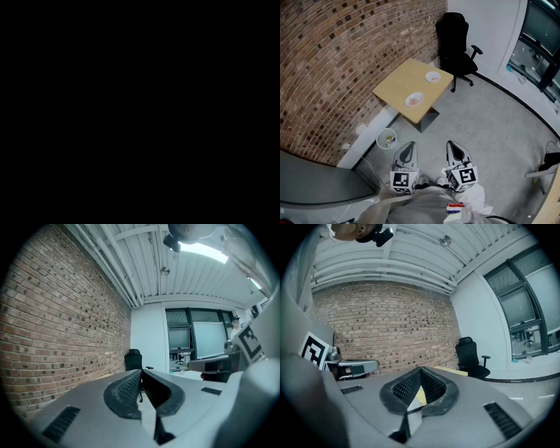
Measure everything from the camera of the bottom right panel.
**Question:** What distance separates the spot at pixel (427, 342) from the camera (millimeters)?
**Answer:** 1180mm.

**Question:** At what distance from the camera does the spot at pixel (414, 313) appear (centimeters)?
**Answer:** 119.7cm.

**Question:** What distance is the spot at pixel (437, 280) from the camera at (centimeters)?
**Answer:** 143.1cm.

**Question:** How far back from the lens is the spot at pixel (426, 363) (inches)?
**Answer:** 42.4in.

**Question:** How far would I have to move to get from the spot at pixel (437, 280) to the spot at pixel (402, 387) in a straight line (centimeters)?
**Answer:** 205.8cm.

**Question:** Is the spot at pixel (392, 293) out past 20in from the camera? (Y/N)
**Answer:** Y.

